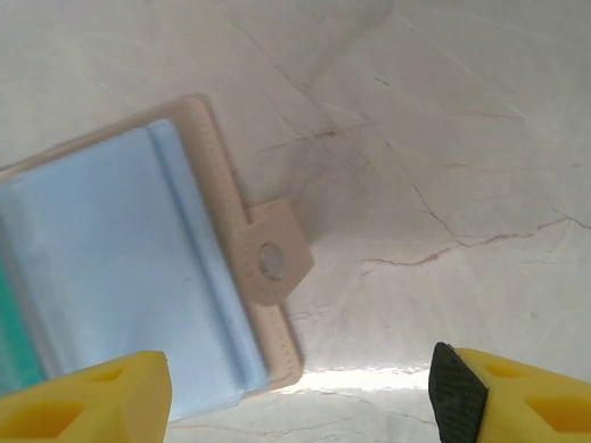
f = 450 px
### Not the pixel distance, the real one: how far is the surface at <329, 183> from the surface at <456, 375>?
3.2 inches

### Is the surface at <1, 416> nearer to the camera than the surface at <584, 74>, or the other way round?
the surface at <1, 416>

### Estimate depth: the surface at <456, 375>.
3.2 inches

### Depth estimate for the surface at <92, 294>, please.
6.0 inches

### Depth to the surface at <54, 29>, please.
5.9 inches

### What depth would a depth sensor at the camera report for the surface at <329, 183>?
5.9 inches

### Tell me how far into the scene the surface at <377, 272> sits, measured from the camera.
6.1 inches

